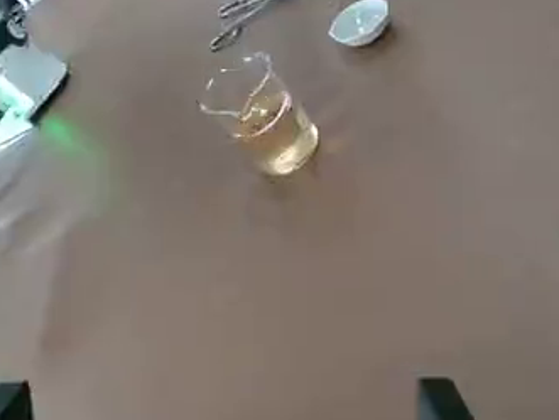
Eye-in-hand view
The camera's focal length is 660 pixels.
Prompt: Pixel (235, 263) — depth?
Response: Estimated at 0.595 m.

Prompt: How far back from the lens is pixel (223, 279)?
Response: 0.591 m from the camera.

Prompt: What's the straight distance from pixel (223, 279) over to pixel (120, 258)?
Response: Roughly 0.161 m in a straight line.

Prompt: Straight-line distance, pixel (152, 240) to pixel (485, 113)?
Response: Straight line: 0.355 m.

